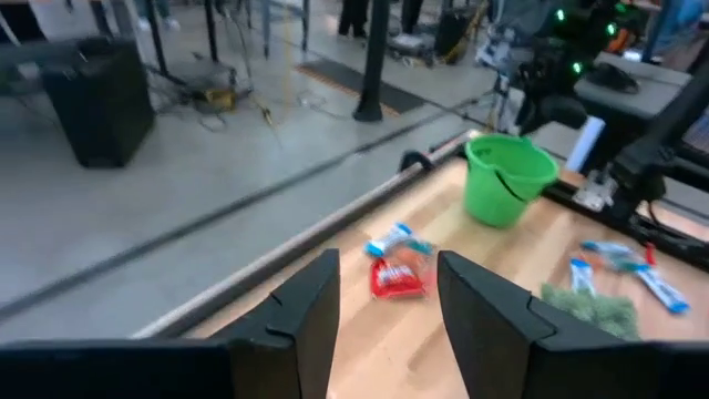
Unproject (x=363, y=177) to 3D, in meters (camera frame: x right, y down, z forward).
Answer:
(0.040, -0.162, 2.332)

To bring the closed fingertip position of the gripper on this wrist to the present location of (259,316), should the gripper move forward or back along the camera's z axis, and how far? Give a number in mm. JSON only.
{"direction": "back", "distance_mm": 44}

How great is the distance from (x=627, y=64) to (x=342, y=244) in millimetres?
1203

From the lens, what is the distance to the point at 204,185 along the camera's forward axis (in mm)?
2108

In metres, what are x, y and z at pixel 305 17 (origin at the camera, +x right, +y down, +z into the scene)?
(-0.609, -2.153, 4.138)

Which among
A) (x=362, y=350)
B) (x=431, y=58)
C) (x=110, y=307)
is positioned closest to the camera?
(x=362, y=350)

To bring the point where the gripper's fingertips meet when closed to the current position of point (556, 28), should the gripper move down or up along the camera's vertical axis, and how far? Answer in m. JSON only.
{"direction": "up", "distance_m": 0.256}

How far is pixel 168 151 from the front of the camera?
2355mm

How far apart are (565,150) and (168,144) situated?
3.018 meters

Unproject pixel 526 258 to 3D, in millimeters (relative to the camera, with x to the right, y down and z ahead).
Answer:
(301, 99, 637)

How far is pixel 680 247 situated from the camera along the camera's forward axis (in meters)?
0.671

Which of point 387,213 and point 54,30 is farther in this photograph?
point 54,30

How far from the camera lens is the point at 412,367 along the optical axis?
0.456 m

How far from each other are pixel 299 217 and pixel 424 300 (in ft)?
4.856

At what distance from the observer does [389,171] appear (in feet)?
7.950

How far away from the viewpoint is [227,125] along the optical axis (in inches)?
106.36

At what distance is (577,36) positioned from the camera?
49.4 centimetres

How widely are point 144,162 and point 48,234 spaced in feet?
2.254

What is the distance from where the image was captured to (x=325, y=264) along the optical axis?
0.093 meters

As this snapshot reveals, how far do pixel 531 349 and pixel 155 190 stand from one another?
2304 millimetres

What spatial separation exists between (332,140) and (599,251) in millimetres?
2188

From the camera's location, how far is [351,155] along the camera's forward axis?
253.4 centimetres

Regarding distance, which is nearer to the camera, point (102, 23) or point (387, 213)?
point (387, 213)

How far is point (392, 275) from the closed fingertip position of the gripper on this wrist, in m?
0.453

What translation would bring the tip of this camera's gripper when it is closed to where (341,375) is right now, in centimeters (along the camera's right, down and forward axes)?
(-3.0, 19.3, 33.0)

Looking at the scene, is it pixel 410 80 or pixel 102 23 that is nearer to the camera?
pixel 102 23

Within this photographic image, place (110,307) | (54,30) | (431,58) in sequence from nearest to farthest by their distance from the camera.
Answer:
(110,307) < (54,30) < (431,58)
